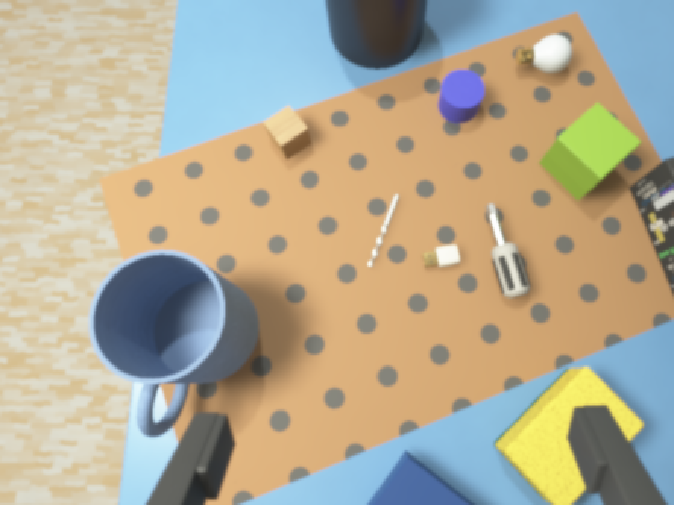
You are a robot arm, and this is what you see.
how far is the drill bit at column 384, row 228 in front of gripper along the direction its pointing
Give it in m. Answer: It's 0.292m.
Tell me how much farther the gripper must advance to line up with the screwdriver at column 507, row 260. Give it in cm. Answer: About 25.7cm, forward only.
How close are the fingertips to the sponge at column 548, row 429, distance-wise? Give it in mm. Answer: It measures 264mm.
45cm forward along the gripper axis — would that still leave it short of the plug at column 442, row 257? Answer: No
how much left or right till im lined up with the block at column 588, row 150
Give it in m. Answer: 0.156m to the right to line up with the block at column 588, row 150.
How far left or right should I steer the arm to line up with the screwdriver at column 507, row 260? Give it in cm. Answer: Just about 9.4cm to the right.
